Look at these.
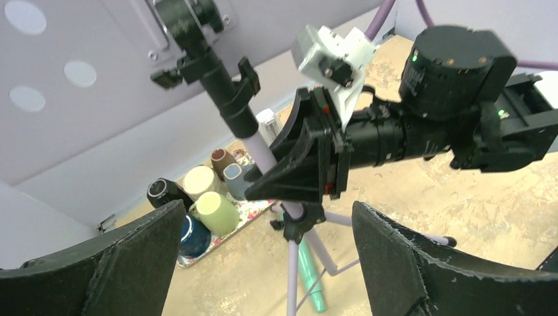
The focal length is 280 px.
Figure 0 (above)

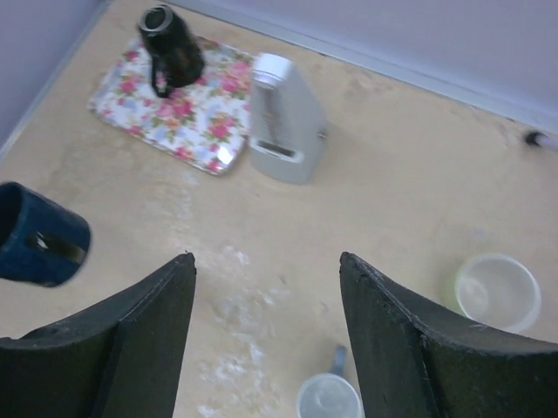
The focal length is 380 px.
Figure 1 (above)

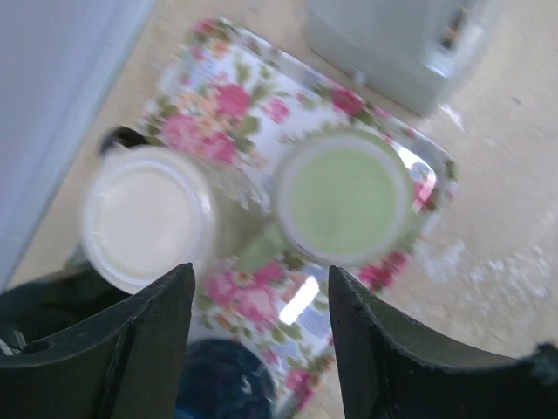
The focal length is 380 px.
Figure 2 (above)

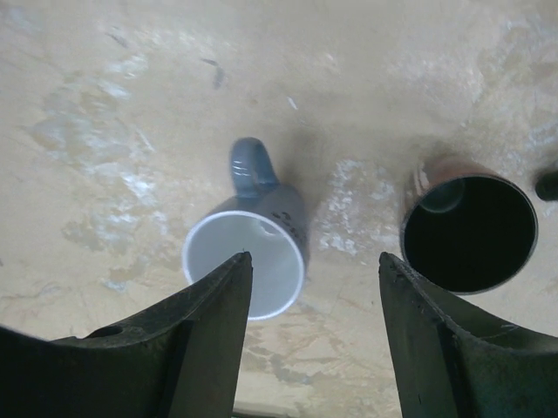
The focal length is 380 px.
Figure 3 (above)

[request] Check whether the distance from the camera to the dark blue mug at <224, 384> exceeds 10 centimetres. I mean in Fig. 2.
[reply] yes
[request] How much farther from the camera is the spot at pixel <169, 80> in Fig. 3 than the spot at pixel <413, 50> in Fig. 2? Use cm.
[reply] 7.9 centimetres
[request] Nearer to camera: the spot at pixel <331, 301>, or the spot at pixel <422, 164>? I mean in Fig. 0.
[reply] the spot at pixel <331, 301>
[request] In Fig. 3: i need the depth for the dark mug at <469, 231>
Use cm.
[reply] 23.1 centimetres
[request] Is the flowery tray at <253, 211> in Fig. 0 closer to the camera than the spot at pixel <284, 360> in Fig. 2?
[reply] no
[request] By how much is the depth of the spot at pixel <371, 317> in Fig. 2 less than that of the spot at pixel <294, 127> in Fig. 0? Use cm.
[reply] 17.9 centimetres
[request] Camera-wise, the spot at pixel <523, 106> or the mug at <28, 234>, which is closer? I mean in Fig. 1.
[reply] the mug at <28, 234>
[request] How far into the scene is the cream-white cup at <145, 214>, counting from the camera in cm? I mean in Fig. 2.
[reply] 20.1 centimetres
